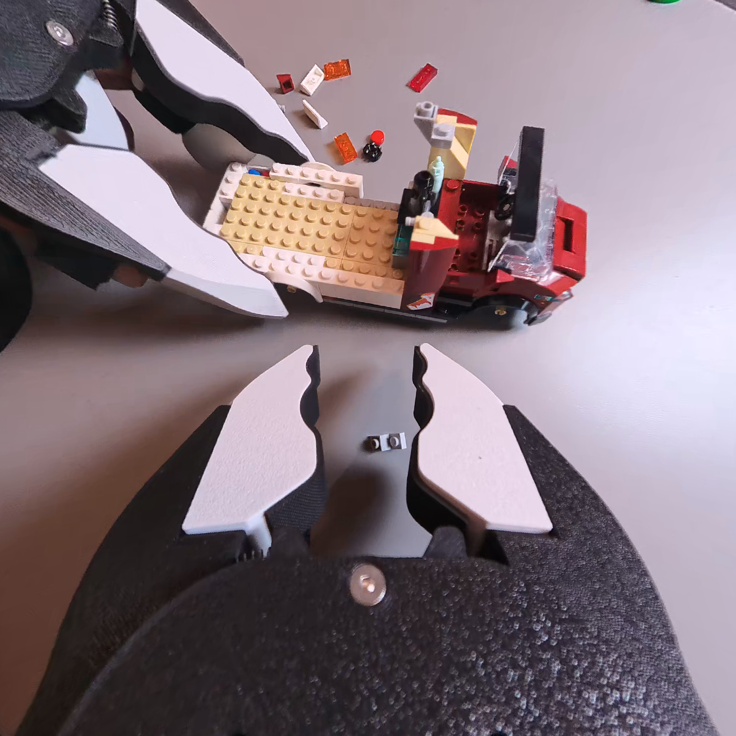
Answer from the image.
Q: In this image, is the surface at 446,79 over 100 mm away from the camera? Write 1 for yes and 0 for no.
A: 1
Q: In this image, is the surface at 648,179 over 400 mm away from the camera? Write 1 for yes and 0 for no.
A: 0
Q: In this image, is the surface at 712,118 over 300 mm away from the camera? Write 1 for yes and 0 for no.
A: 0
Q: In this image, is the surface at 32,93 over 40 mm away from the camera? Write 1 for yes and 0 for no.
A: 1
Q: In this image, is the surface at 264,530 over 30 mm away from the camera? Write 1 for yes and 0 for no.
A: 1
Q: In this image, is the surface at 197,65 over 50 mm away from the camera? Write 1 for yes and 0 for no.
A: 1
